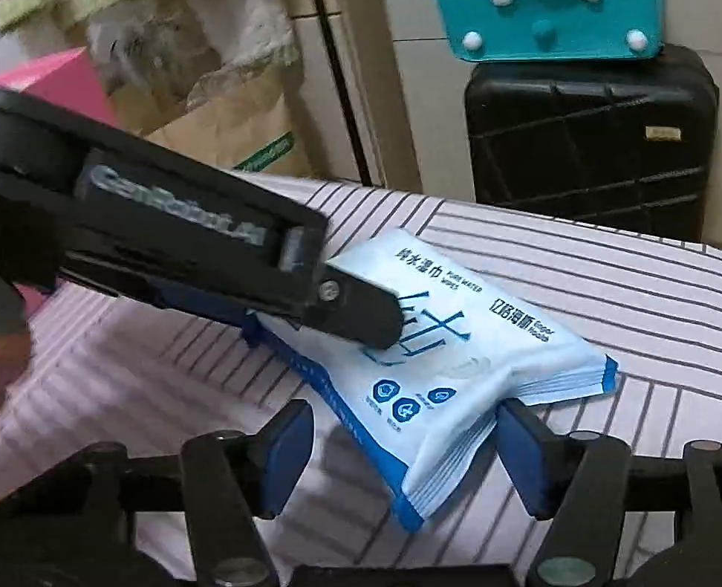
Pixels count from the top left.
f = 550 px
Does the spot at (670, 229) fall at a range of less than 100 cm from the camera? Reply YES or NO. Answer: YES
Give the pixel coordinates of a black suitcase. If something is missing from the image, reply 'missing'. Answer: (590, 137)
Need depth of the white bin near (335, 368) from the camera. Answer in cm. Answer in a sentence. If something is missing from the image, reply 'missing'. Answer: missing
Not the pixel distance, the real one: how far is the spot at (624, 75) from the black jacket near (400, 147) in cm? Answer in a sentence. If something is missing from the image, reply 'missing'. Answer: missing
